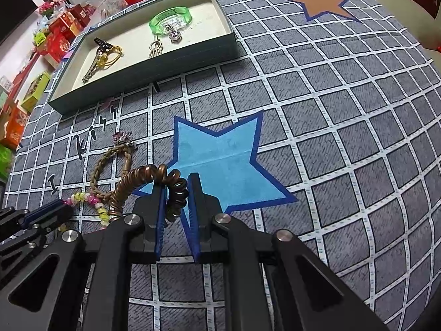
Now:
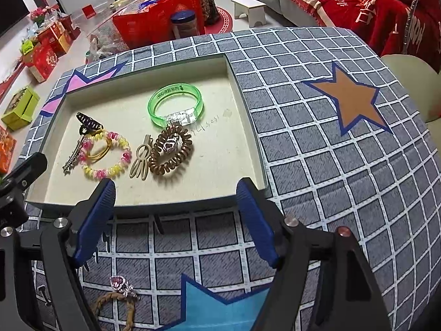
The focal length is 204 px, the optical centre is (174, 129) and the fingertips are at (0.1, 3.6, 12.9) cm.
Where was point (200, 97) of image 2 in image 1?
[188, 10]
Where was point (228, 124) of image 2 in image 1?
[210, 22]
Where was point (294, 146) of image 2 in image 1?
[263, 27]
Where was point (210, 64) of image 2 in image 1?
out of view
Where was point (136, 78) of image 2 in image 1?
[139, 12]
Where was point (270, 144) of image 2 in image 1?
[243, 28]
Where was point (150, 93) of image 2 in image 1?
[151, 19]
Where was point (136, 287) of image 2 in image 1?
[134, 138]
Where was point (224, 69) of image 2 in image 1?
out of view
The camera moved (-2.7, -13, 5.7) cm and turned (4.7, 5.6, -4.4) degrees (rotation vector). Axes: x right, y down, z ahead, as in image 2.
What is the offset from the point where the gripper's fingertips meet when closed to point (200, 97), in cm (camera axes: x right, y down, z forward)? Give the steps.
Match in image 1: (188, 10)
Lens distortion: too large to triangulate
Estimated depth ~ 26.1 cm
Right of the camera = (x - centre x) * depth / focal length = (200 - 174) * 26.1 / 204 = 3.3 cm
Down from the camera = (y - centre y) * depth / focal length = (97 - 129) * 26.1 / 204 = -4.1 cm
Offset = (right, down, depth) - fingertips = (3.3, -4.1, 26.1) - (0.1, 3.6, 12.9) = (3.2, -7.7, 13.2) cm
Would the fingertips close on that exact spot? no
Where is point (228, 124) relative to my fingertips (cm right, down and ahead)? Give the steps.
Match in image 1: (210, 22)
Lens distortion: too large to triangulate
Estimated depth ~ 24.2 cm
Right of the camera ~ 6.6 cm
Down from the camera ~ -0.6 cm
Offset = (right, down, depth) - fingertips = (6.6, -0.6, 24.2) - (0.1, 3.6, 12.9) = (6.5, -4.2, 11.3) cm
Would the fingertips close on that exact spot? no
